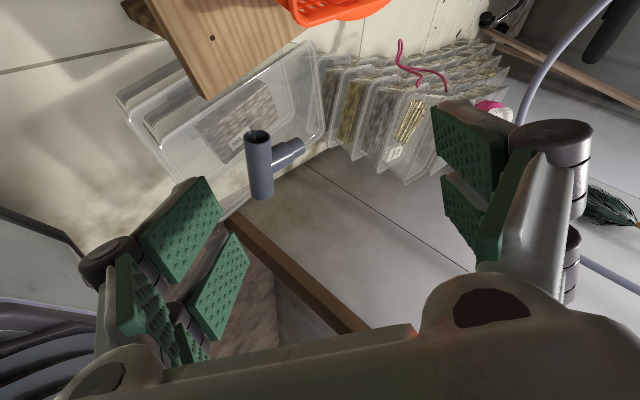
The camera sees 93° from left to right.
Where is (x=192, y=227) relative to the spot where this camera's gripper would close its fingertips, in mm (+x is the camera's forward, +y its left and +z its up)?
(-15, 51, -9)

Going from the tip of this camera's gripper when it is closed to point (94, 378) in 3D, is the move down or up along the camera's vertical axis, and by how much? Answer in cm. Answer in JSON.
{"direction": "down", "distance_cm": 2.6}

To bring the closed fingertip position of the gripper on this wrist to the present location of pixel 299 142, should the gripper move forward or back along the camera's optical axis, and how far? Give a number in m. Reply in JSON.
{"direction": "forward", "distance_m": 0.379}

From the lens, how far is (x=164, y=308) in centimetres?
8.6

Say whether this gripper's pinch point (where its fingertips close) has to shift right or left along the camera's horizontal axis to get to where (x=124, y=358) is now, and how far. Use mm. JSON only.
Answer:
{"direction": "left", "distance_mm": 35}

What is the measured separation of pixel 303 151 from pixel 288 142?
3.0 centimetres

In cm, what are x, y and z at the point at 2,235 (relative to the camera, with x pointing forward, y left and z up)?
(32.3, 33.7, -3.8)

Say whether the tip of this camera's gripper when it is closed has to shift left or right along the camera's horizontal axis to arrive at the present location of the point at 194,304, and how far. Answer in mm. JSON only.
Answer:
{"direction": "left", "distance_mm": 47}

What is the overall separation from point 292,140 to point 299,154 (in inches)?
1.02

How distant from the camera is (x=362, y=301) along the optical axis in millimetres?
609

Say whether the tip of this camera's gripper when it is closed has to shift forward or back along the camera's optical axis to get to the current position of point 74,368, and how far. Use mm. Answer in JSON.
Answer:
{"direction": "forward", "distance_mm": 130}

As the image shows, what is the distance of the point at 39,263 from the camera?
331 millimetres

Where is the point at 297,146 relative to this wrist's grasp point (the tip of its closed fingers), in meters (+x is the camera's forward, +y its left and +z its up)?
(0.375, 0.041, 0.090)

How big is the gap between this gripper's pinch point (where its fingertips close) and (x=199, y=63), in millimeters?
295

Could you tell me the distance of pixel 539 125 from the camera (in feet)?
0.238

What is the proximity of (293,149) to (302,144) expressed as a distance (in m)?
0.021

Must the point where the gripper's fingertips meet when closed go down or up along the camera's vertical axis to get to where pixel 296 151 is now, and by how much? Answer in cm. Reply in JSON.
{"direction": "up", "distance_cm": 8.1}

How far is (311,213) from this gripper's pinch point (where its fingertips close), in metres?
0.639

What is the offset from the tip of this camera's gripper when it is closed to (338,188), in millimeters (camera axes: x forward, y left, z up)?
(710, -48, 33)

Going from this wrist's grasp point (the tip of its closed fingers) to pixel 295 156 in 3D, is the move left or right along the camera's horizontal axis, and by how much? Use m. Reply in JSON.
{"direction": "left", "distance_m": 0.044}
